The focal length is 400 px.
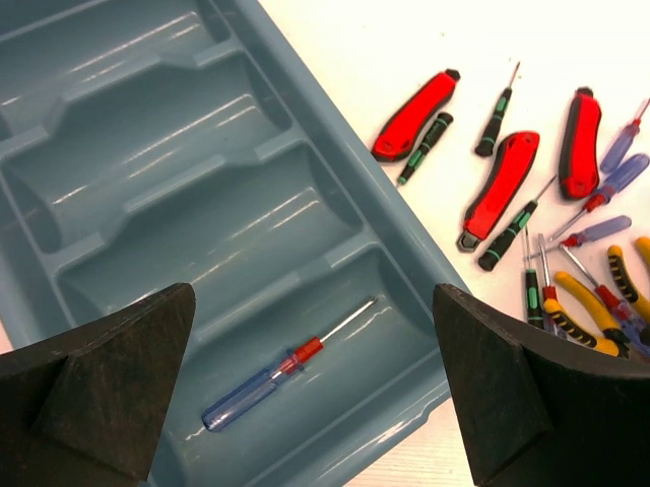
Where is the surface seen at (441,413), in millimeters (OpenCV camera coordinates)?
(105, 152, 364)

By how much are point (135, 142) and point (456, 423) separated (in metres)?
0.408

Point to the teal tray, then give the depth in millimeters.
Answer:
(355, 162), 326 millimeters

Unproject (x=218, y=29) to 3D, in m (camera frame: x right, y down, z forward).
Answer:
(-0.115, -0.231, 0.415)

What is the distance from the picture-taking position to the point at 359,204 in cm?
34.7

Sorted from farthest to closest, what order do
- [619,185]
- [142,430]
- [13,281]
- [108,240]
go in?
[619,185]
[108,240]
[13,281]
[142,430]

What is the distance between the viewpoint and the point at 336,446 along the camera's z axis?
269mm

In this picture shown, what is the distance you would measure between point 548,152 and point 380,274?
0.257m

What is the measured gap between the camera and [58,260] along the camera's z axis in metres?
0.321

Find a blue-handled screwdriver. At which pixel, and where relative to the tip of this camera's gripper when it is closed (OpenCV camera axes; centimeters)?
(269,380), offset (-4.3, 9.5, 18.4)

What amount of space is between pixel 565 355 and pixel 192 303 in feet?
0.403

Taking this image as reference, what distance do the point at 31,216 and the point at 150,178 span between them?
4.14 inches

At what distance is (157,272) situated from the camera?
0.362 m

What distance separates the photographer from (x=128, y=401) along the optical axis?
10.2cm

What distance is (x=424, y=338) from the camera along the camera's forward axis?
35.0 cm

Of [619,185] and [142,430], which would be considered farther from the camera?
[619,185]

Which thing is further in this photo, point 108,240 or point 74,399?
point 108,240

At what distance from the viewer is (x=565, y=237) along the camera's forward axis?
0.423m

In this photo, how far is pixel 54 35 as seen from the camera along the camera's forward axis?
0.389 m
